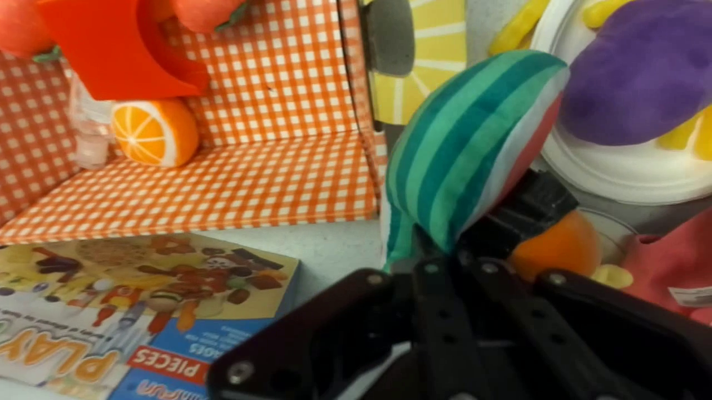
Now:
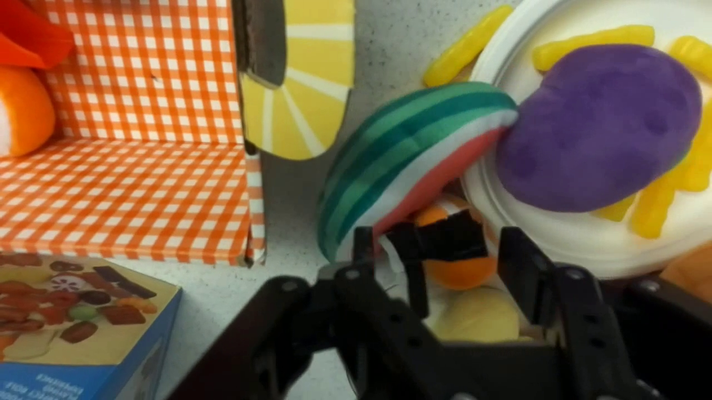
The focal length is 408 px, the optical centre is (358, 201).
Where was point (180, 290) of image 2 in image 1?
[299, 262]
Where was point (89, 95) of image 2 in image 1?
[220, 112]
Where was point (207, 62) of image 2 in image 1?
[315, 69]
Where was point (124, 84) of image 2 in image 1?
[247, 98]
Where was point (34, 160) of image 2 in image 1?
[190, 167]
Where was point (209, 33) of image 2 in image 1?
[313, 45]
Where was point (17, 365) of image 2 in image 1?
[207, 320]
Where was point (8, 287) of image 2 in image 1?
[180, 269]
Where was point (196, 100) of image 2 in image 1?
[302, 101]
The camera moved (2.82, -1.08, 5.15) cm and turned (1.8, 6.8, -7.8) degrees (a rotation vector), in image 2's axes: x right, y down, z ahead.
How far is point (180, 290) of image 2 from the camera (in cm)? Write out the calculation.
In image 1: (299, 262)
Lens distortion: small
Corrected for the turn = (299, 262) rotated by (-1.8, -6.8, 7.8) degrees = (239, 265)
Parallax in x = 239 - 180 = 59 px
Pixels from centre = 239 - 358 = -119 px
Depth = (focal length × move right - pixels from centre × move ahead) / parallax = (408 × 2.82 - (-119) × 5.15) / 59 = (1150.56 - (-612.85)) / 59 = 1763.41 / 59 = 29.9 cm
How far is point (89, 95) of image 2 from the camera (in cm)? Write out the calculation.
In image 1: (220, 112)
Lens distortion: small
Corrected for the turn = (220, 112) rotated by (-1.8, -6.8, 7.8) degrees = (178, 100)
Parallax in x = 178 - 89 = 89 px
Pixels from centre = 178 - 358 = -180 px
Depth = (focal length × move right - pixels from centre × move ahead) / parallax = (408 × 2.82 - (-180) × 5.15) / 89 = (1150.56 - (-927)) / 89 = 2077.56 / 89 = 23.3 cm
